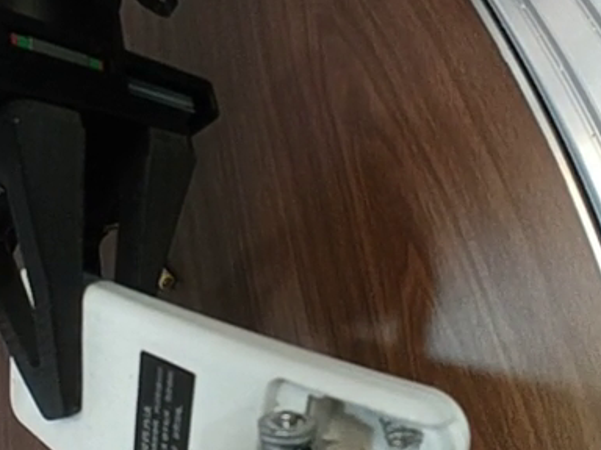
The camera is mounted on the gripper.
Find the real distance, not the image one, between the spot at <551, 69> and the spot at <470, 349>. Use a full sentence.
The straight-line distance between the spot at <551, 69> and the spot at <470, 349> is 14.5 centimetres.
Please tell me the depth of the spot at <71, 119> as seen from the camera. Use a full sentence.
The photo places the spot at <71, 119> at a depth of 11.6 centimetres.
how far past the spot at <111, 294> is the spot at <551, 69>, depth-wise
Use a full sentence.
The offset in depth of the spot at <551, 69> relative to the spot at <111, 294> is 12.7 centimetres.
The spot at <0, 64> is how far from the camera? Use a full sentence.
The spot at <0, 64> lies at roughly 10.5 centimetres from the camera.
